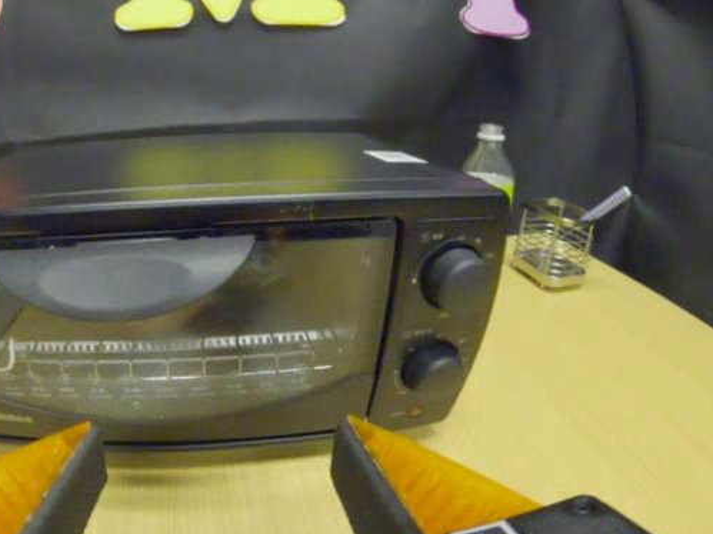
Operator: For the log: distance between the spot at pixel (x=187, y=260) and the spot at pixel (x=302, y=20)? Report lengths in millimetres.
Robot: About 597 millimetres
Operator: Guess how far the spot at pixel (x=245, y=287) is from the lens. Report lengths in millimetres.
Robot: About 197 millimetres
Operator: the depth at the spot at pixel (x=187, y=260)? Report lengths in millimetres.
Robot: About 182 millimetres
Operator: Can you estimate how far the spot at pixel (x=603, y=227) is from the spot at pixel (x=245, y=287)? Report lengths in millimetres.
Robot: About 1002 millimetres
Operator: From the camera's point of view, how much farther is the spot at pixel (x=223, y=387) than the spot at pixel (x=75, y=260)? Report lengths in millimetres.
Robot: About 54 millimetres
